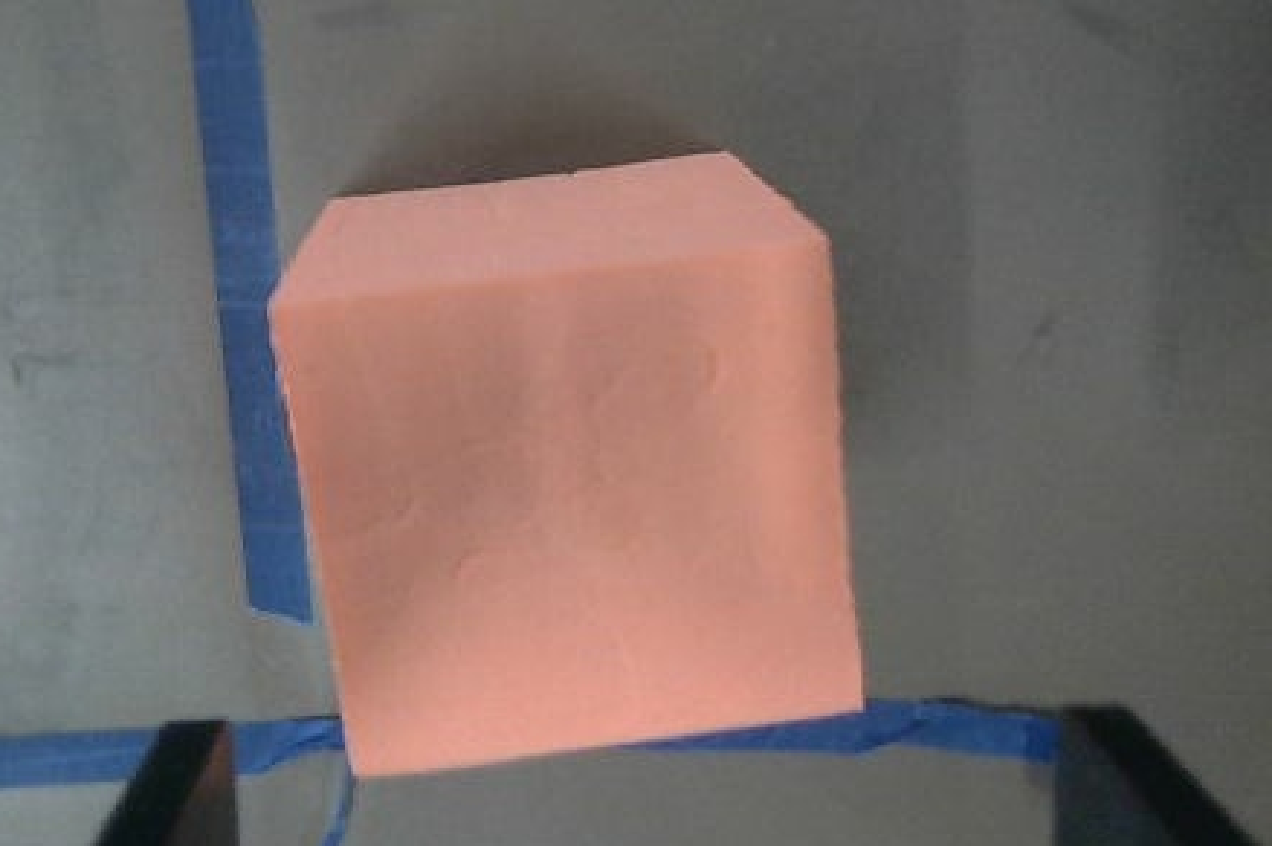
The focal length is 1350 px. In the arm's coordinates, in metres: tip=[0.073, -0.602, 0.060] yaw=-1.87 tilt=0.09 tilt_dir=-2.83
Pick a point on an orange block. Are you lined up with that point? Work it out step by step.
Orange block: at (566, 383)
Going straight down, the gripper lands at: (636, 743)
Gap right in the picture ≈ -0.008 m
Gap up in the picture ≈ 0.046 m
Picture right, in the arm's axes = (cos(yaw), sin(yaw)) = (cos(-1.87), sin(-1.87)) = (-0.295, -0.956)
Picture up, in the arm's axes = (-sin(yaw), cos(yaw)) = (0.956, -0.295)
Move = gap right × picture right + gap up × picture up = -0.008 × (-0.295, -0.956) + 0.046 × (0.956, -0.295) = (0.046, -0.006) m
Goal = tip + move = (0.073, -0.602) + (0.046, -0.006) = (0.119, -0.608) m
Distance to move = √(0.046² + (-0.006)²) = 0.046 m
Lined up (within 0.02 m)? 0.046 ≥ 0.02, so no
